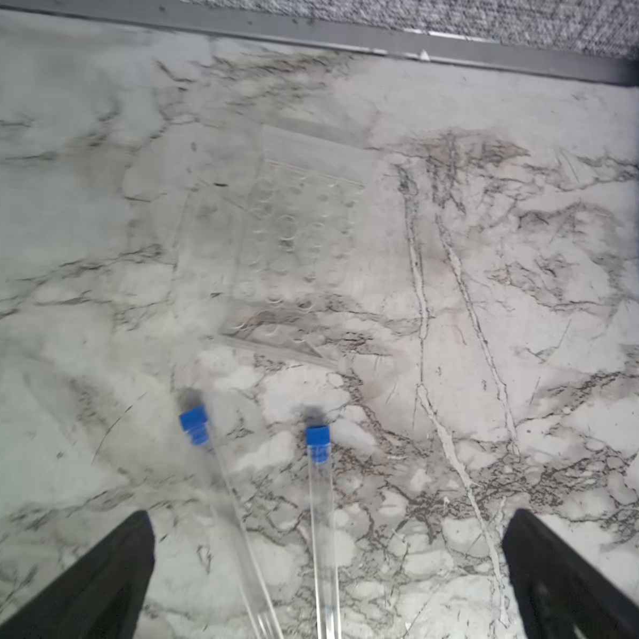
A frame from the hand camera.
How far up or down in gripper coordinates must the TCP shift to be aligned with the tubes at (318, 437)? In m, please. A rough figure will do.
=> 0.07 meters down.
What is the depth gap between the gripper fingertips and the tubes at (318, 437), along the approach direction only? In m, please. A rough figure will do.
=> About 0.11 meters.
